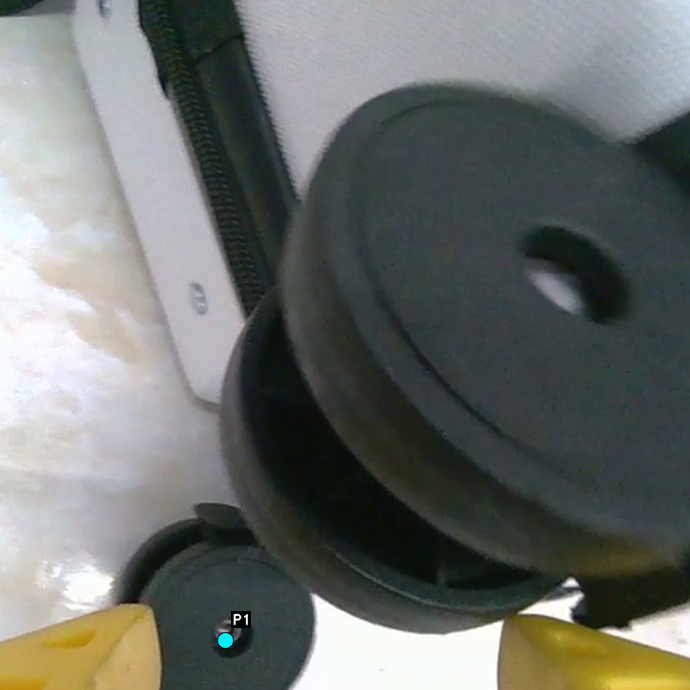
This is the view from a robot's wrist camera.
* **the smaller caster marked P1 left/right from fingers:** Left by 3.2 cm.
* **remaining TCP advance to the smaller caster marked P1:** 7.9 cm.
